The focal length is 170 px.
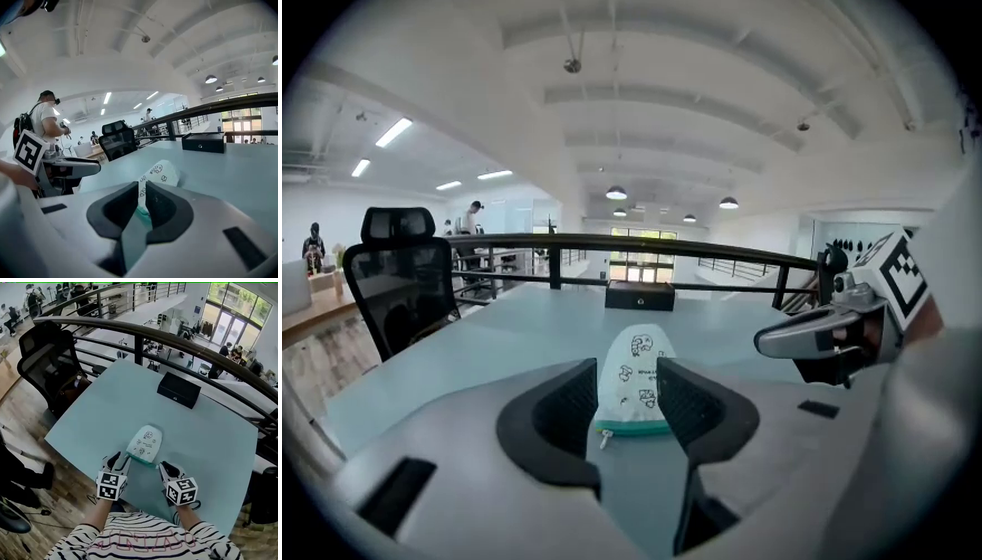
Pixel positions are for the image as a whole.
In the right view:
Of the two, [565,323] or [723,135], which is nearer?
[565,323]

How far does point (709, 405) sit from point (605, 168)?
5.633 meters

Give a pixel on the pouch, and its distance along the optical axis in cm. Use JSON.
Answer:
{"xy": [635, 376], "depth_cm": 22.9}

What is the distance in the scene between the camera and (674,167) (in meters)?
4.234

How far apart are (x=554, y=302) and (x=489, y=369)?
372mm

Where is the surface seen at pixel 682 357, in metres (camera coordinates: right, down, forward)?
(0.111, 0.171, 0.348)

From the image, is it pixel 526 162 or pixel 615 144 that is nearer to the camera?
pixel 526 162

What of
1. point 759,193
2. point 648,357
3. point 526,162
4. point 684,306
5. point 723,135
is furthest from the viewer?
point 759,193

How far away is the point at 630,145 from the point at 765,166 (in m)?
3.769

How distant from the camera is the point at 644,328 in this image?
305mm

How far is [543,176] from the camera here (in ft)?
10.241

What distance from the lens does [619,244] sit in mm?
781

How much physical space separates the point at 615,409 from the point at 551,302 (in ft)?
1.622

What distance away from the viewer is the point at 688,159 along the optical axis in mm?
3852

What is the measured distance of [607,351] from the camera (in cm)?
35.2

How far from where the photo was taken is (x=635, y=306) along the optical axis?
23.13 inches

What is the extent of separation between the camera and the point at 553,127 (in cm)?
267.6

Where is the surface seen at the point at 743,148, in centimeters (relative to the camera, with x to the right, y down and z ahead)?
(276.6, -324.2, 307.5)
